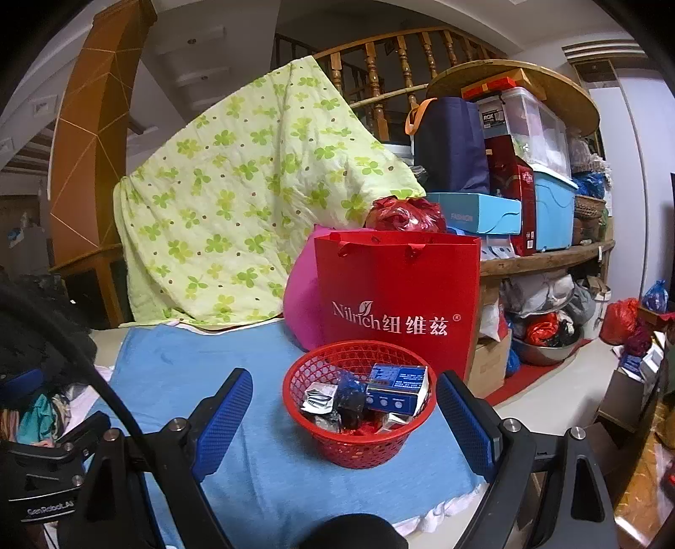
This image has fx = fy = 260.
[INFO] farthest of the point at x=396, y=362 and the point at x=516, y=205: the point at x=516, y=205
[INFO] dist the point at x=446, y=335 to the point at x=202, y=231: 44.1 in
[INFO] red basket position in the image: x=358, y=405
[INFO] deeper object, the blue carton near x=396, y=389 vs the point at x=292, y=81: the point at x=292, y=81
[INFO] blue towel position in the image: x=262, y=465
